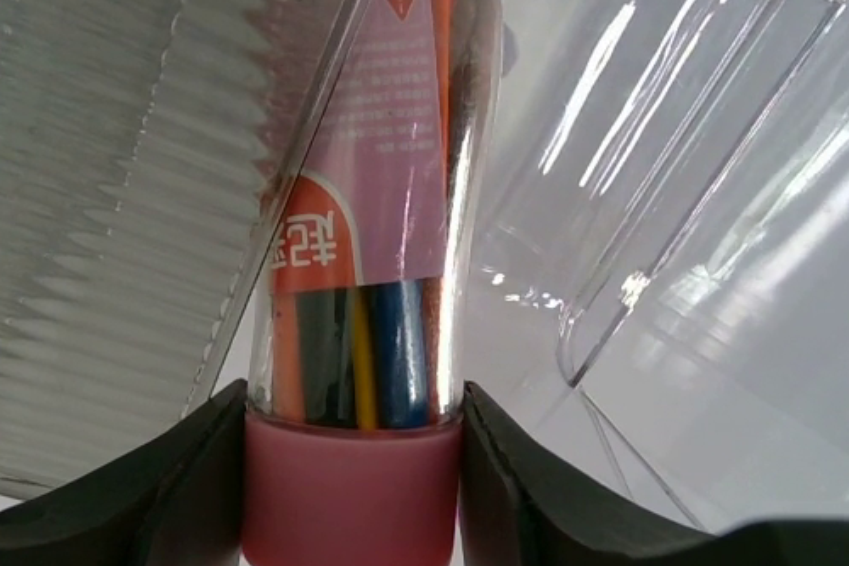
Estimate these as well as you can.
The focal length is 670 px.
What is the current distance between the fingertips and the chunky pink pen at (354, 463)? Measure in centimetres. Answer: roughly 3.9 centimetres
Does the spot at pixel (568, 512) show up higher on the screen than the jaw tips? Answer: no
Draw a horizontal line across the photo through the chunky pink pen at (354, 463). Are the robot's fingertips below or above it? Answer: above
